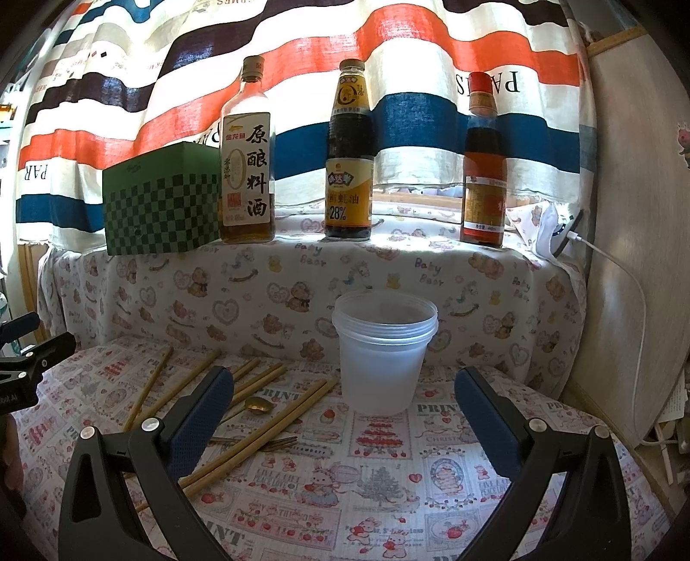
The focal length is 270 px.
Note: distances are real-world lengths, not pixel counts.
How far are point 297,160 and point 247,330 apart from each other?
0.755ft

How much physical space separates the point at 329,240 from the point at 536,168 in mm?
290

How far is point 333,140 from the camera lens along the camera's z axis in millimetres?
281

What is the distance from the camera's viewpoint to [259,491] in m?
0.147

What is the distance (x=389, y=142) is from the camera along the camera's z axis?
9.84 inches

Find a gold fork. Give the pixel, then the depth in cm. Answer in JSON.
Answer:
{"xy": [276, 443], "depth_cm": 19.4}

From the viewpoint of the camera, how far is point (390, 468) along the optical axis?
0.177 meters

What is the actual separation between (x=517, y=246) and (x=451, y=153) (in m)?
0.177

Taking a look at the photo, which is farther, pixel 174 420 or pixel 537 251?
pixel 537 251

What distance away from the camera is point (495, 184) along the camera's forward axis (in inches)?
10.95

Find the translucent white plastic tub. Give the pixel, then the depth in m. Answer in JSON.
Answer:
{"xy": [384, 350], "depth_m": 0.205}

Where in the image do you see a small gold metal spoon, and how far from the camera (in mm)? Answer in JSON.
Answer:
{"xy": [258, 404], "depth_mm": 236}

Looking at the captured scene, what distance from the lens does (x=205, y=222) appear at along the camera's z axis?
295 mm

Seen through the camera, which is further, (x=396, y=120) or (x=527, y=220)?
(x=527, y=220)

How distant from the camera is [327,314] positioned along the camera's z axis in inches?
11.91

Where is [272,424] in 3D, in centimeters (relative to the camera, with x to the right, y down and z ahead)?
(-6.6, 12.1, 21.2)

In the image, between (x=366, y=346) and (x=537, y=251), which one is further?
(x=537, y=251)

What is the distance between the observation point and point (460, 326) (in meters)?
0.300

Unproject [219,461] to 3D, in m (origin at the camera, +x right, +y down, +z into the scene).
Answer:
(-0.100, 0.135, 0.161)

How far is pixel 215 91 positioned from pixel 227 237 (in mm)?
261
